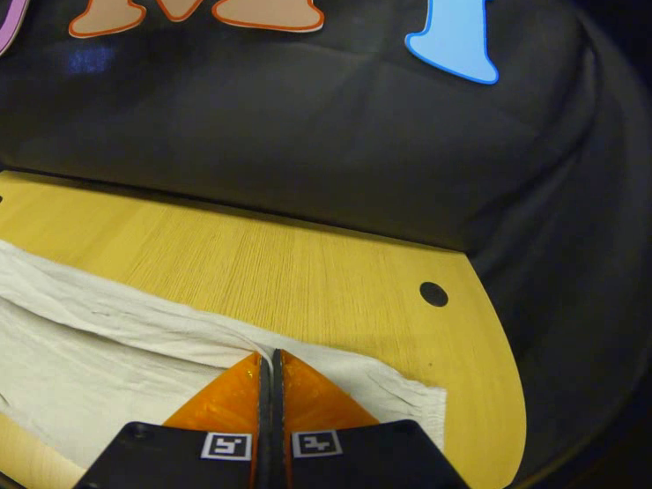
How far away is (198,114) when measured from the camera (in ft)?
0.960

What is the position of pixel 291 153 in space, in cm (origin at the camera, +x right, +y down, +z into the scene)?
(-4.1, -13.2, 34.3)

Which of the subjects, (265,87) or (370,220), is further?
(370,220)

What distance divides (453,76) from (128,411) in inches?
21.04

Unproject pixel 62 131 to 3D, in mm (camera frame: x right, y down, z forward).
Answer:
(-397, -203, 257)

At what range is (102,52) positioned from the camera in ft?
0.635

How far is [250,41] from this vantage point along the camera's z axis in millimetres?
238

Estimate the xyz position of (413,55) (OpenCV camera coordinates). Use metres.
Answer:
(0.126, -0.259, 0.267)

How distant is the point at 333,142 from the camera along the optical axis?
337 millimetres

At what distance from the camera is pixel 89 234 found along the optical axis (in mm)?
291

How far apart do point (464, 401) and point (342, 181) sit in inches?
14.26

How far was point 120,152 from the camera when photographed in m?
0.309

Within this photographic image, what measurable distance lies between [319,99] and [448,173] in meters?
0.215

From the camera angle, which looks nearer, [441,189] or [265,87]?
[265,87]

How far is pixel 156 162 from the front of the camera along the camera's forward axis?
1.083 ft

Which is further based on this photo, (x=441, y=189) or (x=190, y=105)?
(x=441, y=189)

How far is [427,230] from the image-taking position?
0.459m

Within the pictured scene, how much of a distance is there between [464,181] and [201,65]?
15.85 inches

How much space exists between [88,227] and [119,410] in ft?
0.997

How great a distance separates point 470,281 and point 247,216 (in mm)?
409

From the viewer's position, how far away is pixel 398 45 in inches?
10.14
